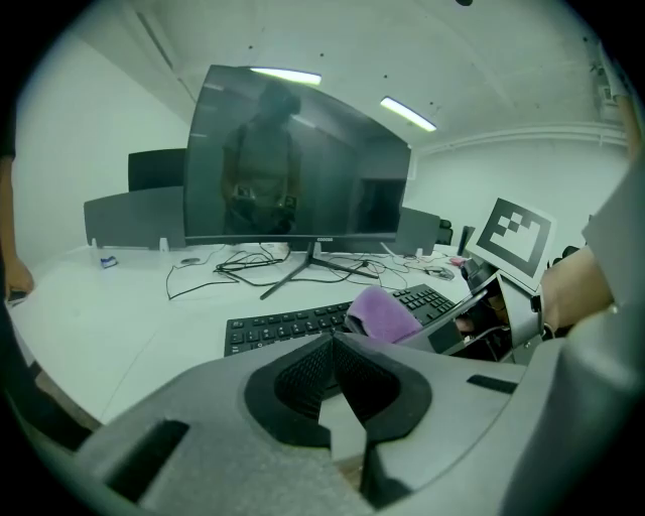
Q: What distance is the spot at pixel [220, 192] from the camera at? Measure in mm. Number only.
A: 236
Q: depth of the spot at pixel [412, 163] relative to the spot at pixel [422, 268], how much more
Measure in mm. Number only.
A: 2670
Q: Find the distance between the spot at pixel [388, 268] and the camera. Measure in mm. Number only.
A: 552
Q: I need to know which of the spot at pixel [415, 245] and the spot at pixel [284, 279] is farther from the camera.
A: spot at pixel [415, 245]
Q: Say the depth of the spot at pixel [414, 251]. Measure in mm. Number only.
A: 762
